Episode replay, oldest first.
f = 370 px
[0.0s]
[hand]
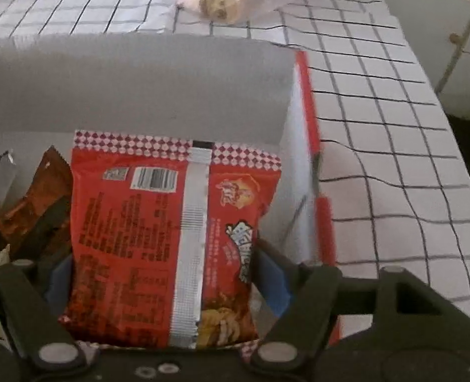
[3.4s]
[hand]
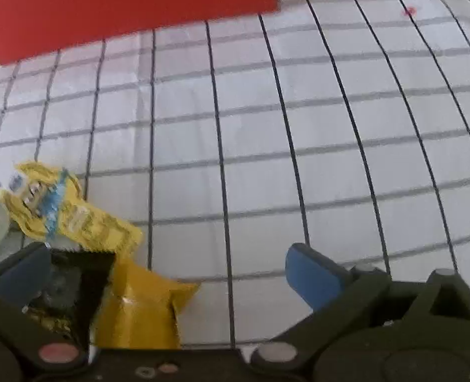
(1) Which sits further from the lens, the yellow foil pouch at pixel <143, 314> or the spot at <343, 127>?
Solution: the spot at <343, 127>
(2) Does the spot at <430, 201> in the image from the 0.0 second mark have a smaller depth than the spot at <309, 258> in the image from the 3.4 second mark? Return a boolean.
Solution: false
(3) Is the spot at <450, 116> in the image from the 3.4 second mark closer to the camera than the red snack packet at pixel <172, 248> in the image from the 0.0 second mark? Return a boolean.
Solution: false
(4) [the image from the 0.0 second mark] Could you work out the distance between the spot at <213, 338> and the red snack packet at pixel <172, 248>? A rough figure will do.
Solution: 3 cm
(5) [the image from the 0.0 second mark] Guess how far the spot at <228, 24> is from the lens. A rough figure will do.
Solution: 42 cm
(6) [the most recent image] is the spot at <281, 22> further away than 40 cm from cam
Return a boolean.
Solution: false
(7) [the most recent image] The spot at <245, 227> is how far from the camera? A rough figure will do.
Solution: 22 cm
